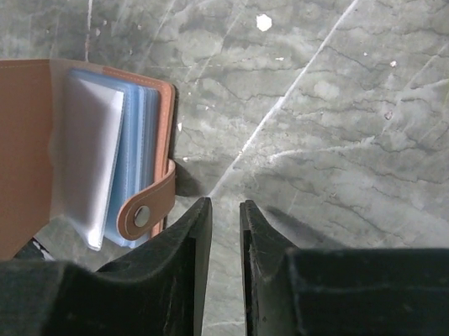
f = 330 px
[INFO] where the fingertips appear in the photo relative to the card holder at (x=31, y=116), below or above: below
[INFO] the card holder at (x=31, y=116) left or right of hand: left
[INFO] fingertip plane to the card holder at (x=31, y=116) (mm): 42
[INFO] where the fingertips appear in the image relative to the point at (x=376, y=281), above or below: above
